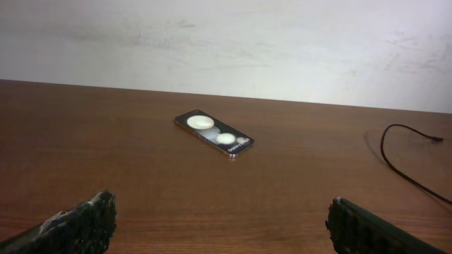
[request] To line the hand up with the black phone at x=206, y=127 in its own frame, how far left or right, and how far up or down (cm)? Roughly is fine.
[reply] To line the gripper up with the black phone at x=206, y=127 in its own frame, it should move 4 centimetres left and 13 centimetres down.
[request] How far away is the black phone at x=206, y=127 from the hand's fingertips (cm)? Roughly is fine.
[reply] The distance from the fingertips to the black phone at x=206, y=127 is 38 centimetres.
